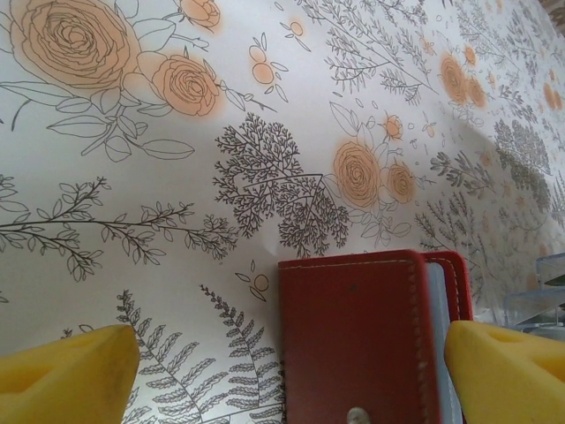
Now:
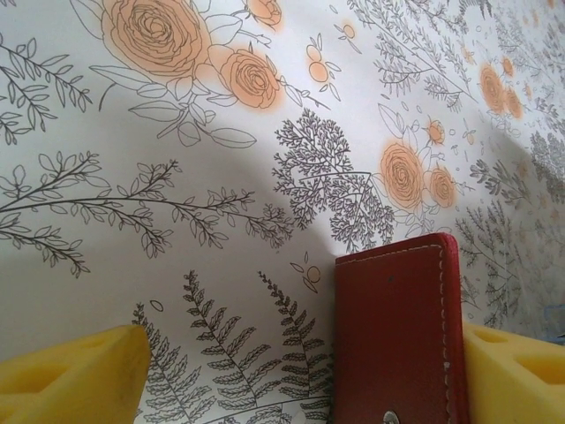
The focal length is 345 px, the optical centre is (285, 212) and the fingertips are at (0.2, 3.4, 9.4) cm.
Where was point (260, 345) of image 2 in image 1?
[204, 359]
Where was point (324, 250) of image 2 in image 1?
[272, 257]
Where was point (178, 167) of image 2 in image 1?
[107, 184]
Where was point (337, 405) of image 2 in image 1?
[290, 411]
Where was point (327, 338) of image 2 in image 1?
[278, 346]
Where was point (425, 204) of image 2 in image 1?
[382, 201]
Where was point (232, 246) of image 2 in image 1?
[170, 262]
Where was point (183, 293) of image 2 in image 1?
[116, 314]
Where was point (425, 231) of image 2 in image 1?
[382, 230]
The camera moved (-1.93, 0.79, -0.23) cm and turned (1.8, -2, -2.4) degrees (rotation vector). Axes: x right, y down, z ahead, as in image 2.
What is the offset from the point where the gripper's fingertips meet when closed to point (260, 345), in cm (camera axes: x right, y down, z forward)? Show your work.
In image 1: (204, 359)
Lens distortion: small
Without the rotation = (204, 359) rotated by (-1.8, 2, 2.4) degrees = (209, 367)
Shift in x = 209 − 260 = -51 px
Pixels from centre = 209 − 285 = -76 px
Depth = (focal length × move right − pixels from centre × move ahead) ÷ shift = (345 × (-1.93) − (-76) × (-0.23)) ÷ (-51) = (-665.85 − 17.48) ÷ (-51) = -683.33 ÷ (-51) = 13.4 cm
Right of the camera = (x − centre x) × depth ÷ focal length = (260 − 285) × 13.4 ÷ 345 = -1.0 cm
Down from the camera = (y − centre y) × depth ÷ focal length = (345 − 212) × 13.4 ÷ 345 = 5.2 cm
Offset = (right, down, depth) − fingertips = (-1.0, 5.2, 13.4) − (0.2, 3.4, 9.4) = (-1.2, 1.8, 4.0) cm
Would the fingertips close on that exact spot? no
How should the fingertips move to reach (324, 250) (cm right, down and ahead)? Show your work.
In image 1: (272, 257)
Lens distortion: small
Without the rotation = (272, 257) rotated by (-1.8, 2, 2.4) degrees = (282, 268)
Shift in x = 282 − 324 = -42 px
Pixels from centre = 282 − 285 = -3 px
Depth = (focal length × move right − pixels from centre × move ahead) ÷ shift = (345 × (-1.93) − (-3) × (-0.23)) ÷ (-42) = (-665.85 − 0.69) ÷ (-42) = -666.54 ÷ (-42) = 15.9 cm
Right of the camera = (x − centre x) × depth ÷ focal length = (324 − 285) × 15.9 ÷ 345 = 1.8 cm
Down from the camera = (y − centre y) × depth ÷ focal length = (250 − 212) × 15.9 ÷ 345 = 1.8 cm
Offset = (right, down, depth) − fingertips = (1.8, 1.8, 15.9) − (0.2, 3.4, 9.4) = (1.6, -1.6, 6.5) cm
Would the fingertips close on that exact spot? no
